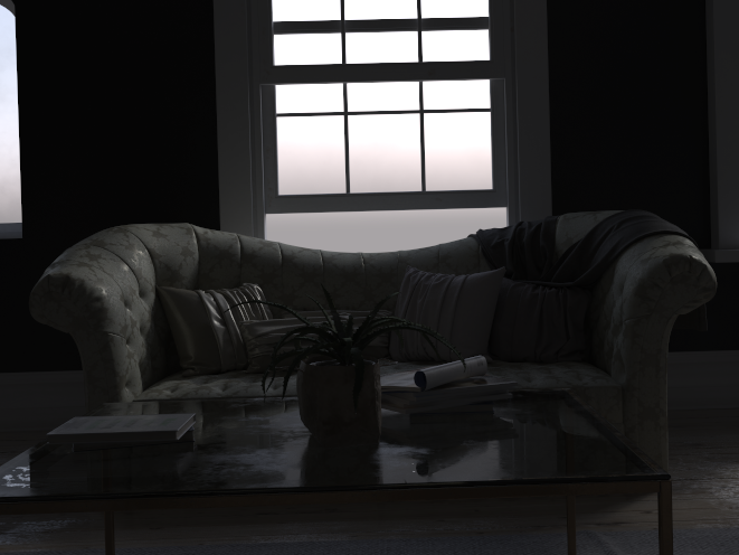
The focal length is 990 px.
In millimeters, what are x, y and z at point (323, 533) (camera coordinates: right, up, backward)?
(-161, -908, -3574)

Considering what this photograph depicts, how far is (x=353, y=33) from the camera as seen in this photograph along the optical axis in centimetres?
550

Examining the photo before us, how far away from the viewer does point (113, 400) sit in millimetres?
4024

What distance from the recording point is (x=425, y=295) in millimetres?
4668

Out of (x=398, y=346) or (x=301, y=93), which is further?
(x=301, y=93)

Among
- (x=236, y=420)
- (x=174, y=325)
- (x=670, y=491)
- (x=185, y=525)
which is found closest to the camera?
(x=670, y=491)

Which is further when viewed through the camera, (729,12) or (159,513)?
(729,12)

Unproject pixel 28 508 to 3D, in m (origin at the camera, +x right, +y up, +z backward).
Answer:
(-0.67, -0.46, -2.01)

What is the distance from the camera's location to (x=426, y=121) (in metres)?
5.57

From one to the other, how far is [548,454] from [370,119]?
3.64 m

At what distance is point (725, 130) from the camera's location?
5431 millimetres

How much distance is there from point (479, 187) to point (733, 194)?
4.67 ft

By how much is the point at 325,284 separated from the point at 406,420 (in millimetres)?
2362

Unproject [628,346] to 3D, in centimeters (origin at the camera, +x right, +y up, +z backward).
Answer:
(105, -28, -400)

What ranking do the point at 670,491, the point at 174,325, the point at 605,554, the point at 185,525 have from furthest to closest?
the point at 174,325
the point at 185,525
the point at 605,554
the point at 670,491

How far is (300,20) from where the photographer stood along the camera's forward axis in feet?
18.0

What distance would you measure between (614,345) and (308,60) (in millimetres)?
2424

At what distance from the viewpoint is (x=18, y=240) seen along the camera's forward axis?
5670mm

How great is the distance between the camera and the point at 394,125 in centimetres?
557

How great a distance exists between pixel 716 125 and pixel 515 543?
10.1ft

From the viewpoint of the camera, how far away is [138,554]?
340 centimetres

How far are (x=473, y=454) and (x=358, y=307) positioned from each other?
273 centimetres
